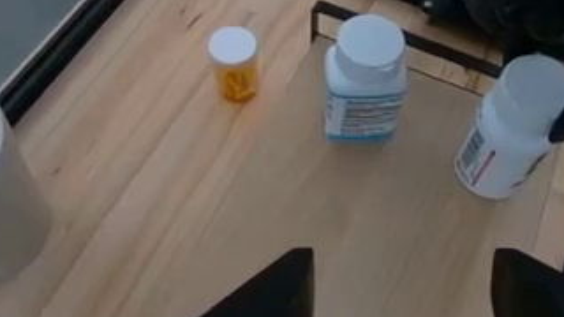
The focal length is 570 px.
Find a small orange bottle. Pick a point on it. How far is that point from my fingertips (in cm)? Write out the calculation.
Where the fingertips would meet: at (411, 279), depth ≈ 11.0 cm
Small orange bottle: at (231, 41), depth ≈ 52.9 cm
Forward = object depth - fingertip depth = 52.9 - 11.0 = 41.9 cm
Right of the fingertips ≈ -12.7 cm
Down from the fingertips ≈ -14.7 cm
Straight-line distance = √(forward² + right² + down²) = √(41.9² + (-12.7)² + (-14.7)²) = 46.2 cm
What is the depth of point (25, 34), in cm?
170.4
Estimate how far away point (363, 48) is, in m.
0.327
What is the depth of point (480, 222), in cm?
37.1
